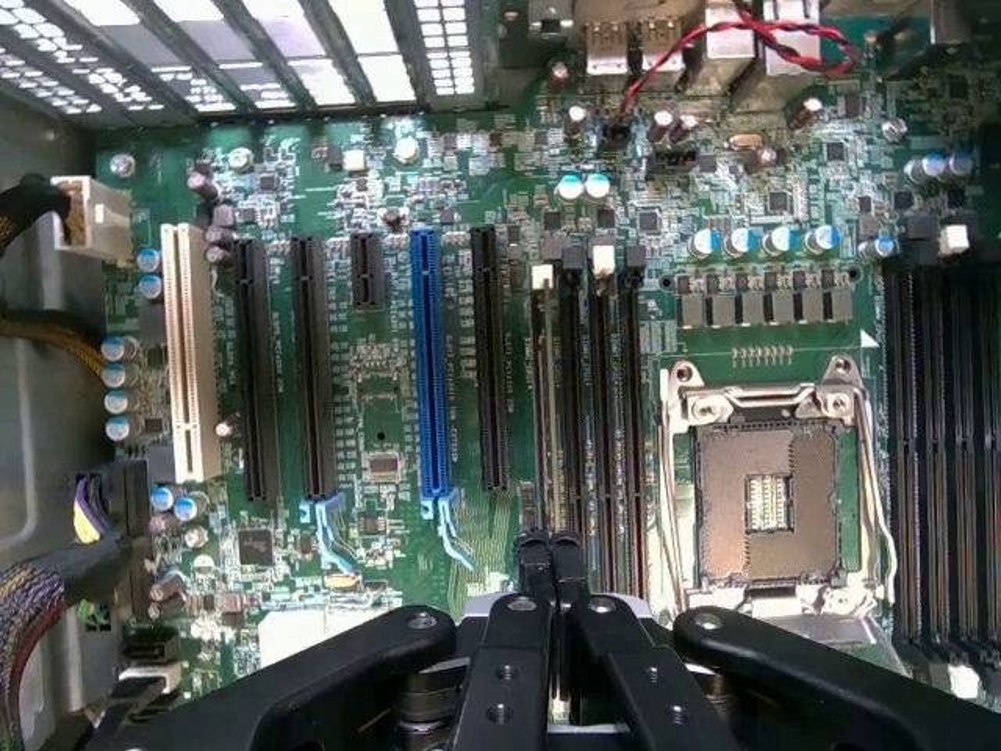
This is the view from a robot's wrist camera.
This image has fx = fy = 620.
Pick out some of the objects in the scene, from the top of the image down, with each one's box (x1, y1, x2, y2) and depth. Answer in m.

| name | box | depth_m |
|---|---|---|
| red and black cable | [619, 0, 859, 116] | 0.178 |
| green motherboard | [97, 50, 996, 696] | 0.214 |
| white power connector | [52, 175, 133, 266] | 0.192 |

